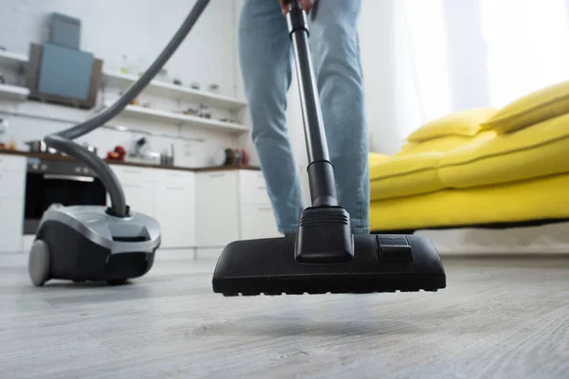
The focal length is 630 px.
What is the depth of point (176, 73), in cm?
452.3
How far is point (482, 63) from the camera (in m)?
3.185
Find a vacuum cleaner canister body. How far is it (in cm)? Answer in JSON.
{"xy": [92, 245], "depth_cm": 162.1}
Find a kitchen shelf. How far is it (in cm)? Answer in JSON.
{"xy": [175, 92], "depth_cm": 435.6}
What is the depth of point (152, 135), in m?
4.304
